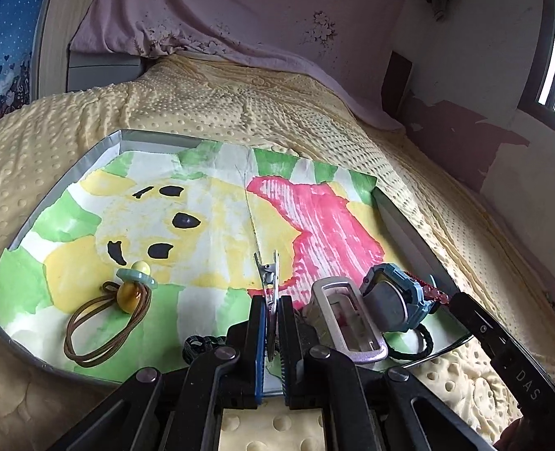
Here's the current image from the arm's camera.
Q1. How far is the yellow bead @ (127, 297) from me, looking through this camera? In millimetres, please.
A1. about 115 mm

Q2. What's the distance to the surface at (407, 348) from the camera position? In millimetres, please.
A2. about 165 mm

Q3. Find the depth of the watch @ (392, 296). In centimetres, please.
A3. about 14.0 cm

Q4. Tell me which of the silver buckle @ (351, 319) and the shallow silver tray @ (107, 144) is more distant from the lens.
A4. the shallow silver tray

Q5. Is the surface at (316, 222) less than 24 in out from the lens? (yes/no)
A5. yes

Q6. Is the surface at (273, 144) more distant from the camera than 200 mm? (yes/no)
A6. yes

